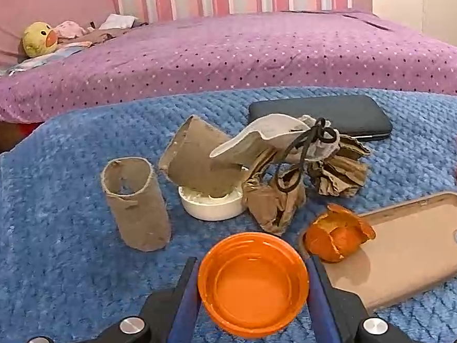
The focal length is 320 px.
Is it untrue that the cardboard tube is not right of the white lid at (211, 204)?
no
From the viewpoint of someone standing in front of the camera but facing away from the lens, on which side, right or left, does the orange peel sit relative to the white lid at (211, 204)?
right
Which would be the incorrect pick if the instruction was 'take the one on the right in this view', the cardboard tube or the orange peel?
the cardboard tube
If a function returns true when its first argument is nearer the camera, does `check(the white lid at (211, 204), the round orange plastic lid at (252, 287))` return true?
no
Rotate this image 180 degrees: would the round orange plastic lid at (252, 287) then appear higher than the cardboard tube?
yes
